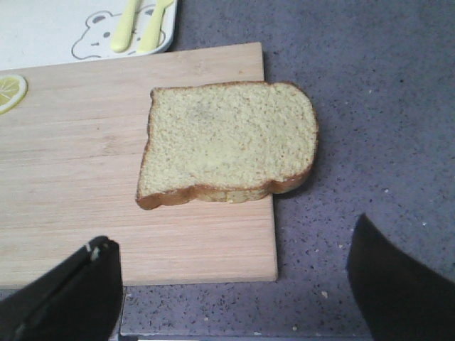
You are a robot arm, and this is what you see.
To slip past the yellow lemon without contact, should the gripper travel along the right or left part of the frame? right
If this image were rotated 180 degrees, which side of the gripper would the yellow lemon be on, left or right? right
